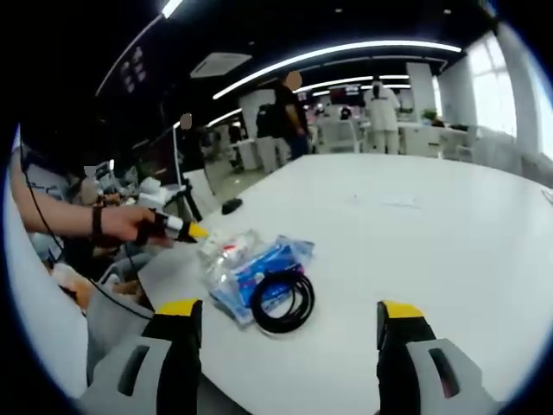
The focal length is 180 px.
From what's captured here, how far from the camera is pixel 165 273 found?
0.424m

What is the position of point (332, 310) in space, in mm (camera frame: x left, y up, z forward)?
(-74, -148, 255)

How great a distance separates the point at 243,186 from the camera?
333.6 cm

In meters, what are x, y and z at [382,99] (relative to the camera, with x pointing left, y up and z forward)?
(-1.344, 1.625, 1.904)

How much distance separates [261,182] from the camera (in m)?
0.900

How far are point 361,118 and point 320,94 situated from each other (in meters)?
2.195

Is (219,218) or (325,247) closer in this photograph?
(325,247)

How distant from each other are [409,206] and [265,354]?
49.9cm

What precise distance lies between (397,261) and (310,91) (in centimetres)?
361.8

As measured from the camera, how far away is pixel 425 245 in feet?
0.996

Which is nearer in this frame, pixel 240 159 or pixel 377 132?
pixel 377 132

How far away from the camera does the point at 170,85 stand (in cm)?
243.9

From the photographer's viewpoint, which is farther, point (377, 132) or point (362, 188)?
point (377, 132)

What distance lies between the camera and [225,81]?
141.11 inches

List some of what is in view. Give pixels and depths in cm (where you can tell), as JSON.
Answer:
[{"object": "cable coil", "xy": [282, 300]}, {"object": "bottle", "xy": [225, 249], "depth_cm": 37.4}, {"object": "blue packet", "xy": [259, 266], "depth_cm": 34.3}]

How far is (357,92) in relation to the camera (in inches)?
97.73

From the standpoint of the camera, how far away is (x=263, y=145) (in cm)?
338.4

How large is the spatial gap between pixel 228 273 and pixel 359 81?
220.66 inches
